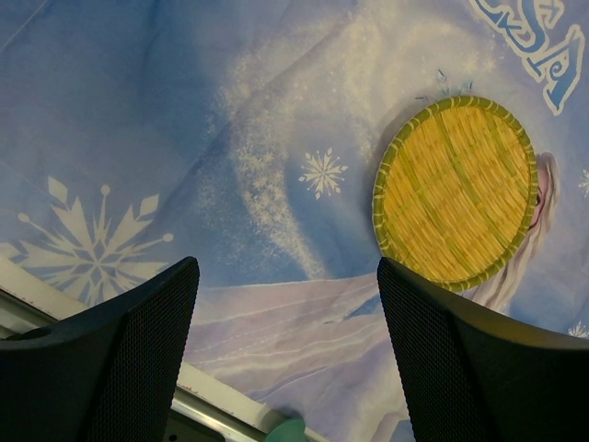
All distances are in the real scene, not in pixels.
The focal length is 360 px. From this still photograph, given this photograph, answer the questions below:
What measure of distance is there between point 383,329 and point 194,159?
0.756 feet

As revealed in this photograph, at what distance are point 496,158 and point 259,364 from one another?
0.943 feet

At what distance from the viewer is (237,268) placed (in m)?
0.295

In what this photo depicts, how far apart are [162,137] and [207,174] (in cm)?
4.1

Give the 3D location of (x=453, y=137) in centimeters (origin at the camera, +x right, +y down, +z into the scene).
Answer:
(14.0, -7.5, 31.8)

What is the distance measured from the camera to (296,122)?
0.941ft

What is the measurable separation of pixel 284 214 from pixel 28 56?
0.203 m

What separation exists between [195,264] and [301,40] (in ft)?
0.685

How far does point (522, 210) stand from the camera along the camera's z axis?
35.2 centimetres

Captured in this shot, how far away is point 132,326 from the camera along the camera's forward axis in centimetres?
8.8

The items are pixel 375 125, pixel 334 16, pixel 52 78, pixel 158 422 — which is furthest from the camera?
pixel 375 125

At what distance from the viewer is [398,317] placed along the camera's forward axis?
0.410 feet

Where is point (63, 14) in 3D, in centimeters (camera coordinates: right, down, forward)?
(-15.0, -13.5, 23.2)

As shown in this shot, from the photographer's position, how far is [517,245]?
354mm

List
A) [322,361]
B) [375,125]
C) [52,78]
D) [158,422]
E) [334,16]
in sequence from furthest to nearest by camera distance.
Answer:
[322,361], [375,125], [334,16], [52,78], [158,422]

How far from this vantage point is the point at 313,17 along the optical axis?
27.6 centimetres

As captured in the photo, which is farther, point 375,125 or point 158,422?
point 375,125

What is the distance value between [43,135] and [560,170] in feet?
1.535

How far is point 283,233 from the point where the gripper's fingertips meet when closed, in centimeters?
15.2

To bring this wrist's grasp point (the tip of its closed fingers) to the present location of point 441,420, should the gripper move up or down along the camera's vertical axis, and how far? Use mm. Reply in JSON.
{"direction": "down", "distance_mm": 32}

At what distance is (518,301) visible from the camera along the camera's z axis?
0.387 meters

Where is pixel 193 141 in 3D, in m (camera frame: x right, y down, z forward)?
(-0.076, -0.061, 0.268)

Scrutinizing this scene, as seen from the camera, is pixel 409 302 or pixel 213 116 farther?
pixel 213 116

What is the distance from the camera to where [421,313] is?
0.338 feet

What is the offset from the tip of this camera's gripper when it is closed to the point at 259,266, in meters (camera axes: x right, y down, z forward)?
(-0.026, 0.018, 0.151)

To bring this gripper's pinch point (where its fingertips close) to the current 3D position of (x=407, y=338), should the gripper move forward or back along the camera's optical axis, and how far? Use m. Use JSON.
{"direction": "back", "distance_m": 0.033}

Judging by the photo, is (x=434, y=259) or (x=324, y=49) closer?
(x=324, y=49)
